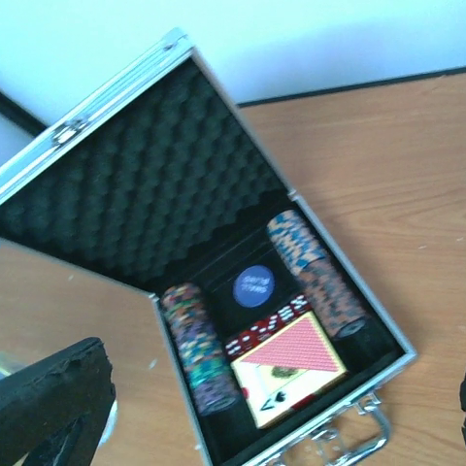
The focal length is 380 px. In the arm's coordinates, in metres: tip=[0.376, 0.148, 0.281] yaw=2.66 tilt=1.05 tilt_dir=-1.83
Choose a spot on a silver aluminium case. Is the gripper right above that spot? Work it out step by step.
Silver aluminium case: at (175, 48)
Spot straight below the gripper: (412, 421)
Offset right in the picture ≈ -0.089 m
Offset up in the picture ≈ 0.211 m
Picture right, in the arm's axes = (cos(yaw), sin(yaw)) = (cos(2.66), sin(2.66)) = (-0.886, 0.463)
Picture up, in the arm's axes = (-sin(yaw), cos(yaw)) = (-0.463, -0.886)
Move = offset right × picture right + offset up × picture up = -0.089 × (-0.886, 0.463) + 0.211 × (-0.463, -0.886) = (-0.019, -0.228) m
New position = tip + move = (0.376, 0.148) + (-0.019, -0.228) = (0.357, -0.080) m
Distance to move = √((-0.019)² + (-0.228)²) = 0.229 m
Lined up (within 0.02 m)? 0.229 ≥ 0.02, so no
